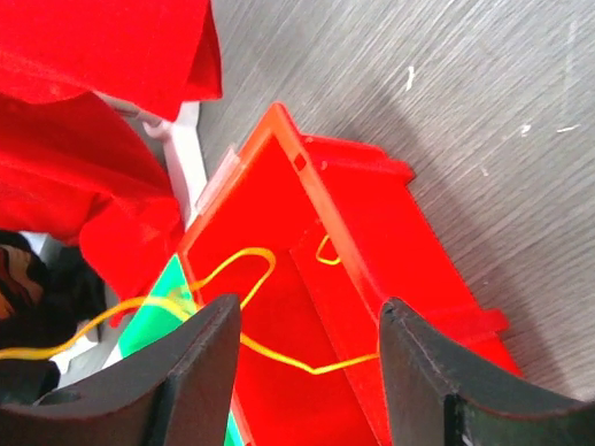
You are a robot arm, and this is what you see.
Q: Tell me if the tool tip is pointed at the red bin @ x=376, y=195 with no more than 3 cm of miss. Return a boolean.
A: false
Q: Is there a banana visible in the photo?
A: No, there is not.
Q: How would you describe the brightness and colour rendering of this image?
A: The image is brightly lit, with strongly saturated reds that show little surface detail.
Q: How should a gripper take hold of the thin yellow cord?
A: Pinch it gently and avoid snagging it.
